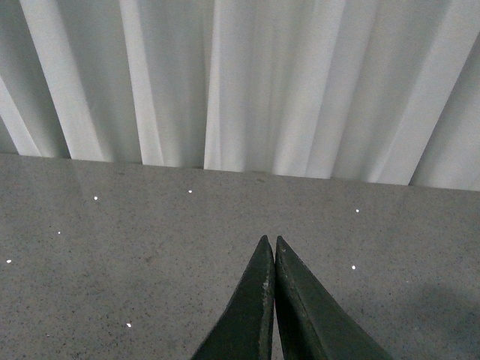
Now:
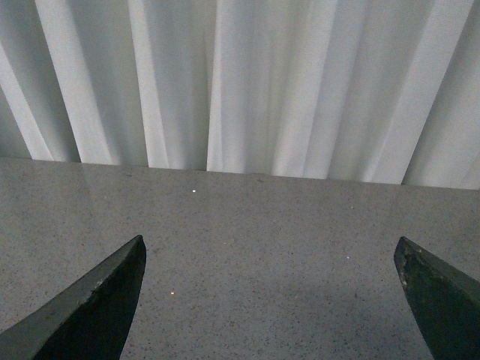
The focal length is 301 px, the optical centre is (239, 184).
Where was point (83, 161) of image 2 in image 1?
[73, 157]
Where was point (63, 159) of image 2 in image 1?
[51, 155]
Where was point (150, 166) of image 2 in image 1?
[144, 163]
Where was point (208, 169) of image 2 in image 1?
[206, 167]
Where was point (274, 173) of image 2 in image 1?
[275, 172]
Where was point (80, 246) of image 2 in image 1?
[67, 253]
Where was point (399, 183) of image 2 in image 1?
[406, 184]
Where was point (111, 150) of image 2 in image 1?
[102, 146]
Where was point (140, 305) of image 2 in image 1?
[130, 322]
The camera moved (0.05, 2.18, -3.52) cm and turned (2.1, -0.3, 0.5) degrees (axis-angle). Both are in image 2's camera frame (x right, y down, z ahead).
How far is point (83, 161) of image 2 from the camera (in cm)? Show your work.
Same point in image 1: (73, 157)
Lens distortion: small
Without the rotation = (73, 157) rotated by (-2.1, 0.3, -0.5) degrees = (75, 170)
Shift in y = 170 - 161 = 9 px, too small to triangulate
Depth by eye ≈ 68.9 cm
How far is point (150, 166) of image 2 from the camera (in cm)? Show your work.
Same point in image 1: (144, 163)
Lens distortion: small
Without the rotation = (144, 163) rotated by (-2.1, 0.3, -0.5) degrees = (146, 175)
Shift in y = 175 - 166 = 9 px, too small to triangulate
Depth by eye ≈ 68.7 cm
